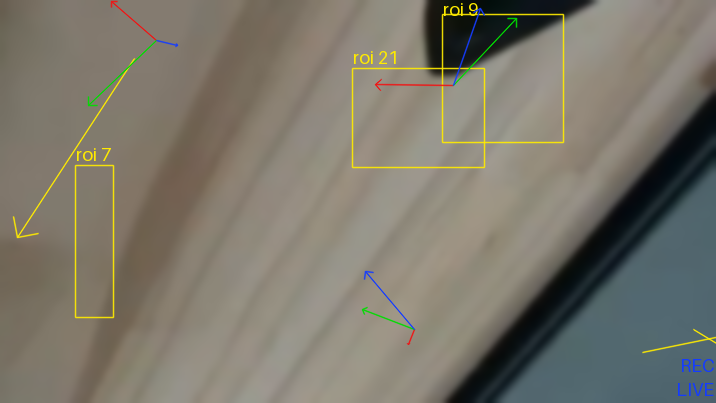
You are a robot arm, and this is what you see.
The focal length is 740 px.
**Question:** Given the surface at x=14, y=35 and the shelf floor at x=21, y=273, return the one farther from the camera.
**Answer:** the shelf floor at x=21, y=273

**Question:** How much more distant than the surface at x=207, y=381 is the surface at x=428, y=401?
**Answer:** 3.3in

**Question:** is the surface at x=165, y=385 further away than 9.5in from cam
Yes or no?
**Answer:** yes

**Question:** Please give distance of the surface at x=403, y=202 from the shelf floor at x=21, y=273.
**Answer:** 8.5in

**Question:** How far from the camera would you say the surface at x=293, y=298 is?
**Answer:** 17.9in

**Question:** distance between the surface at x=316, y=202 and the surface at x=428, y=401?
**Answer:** 8.6in

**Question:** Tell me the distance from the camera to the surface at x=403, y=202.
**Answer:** 17.0in

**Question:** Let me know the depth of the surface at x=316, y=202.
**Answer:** 16.3in

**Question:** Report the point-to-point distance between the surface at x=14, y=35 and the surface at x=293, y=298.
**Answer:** 9.0in

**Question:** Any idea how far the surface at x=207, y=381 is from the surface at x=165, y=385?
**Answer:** 1.0in

